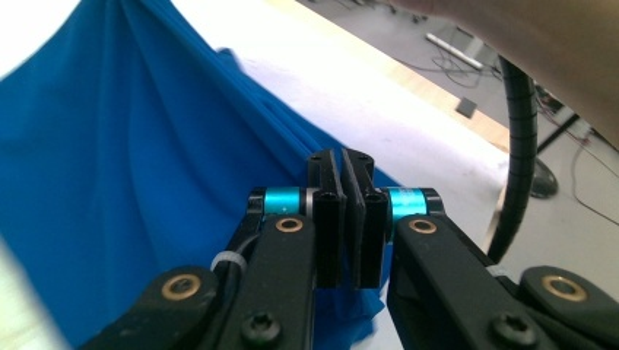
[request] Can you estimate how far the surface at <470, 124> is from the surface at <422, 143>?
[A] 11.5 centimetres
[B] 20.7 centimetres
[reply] [A]
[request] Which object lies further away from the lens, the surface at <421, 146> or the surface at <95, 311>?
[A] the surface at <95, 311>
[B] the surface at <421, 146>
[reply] [B]
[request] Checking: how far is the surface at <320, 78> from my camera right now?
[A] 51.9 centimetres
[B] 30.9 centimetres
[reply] [B]
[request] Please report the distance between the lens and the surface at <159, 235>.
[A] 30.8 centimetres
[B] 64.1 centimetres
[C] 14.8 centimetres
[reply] [C]
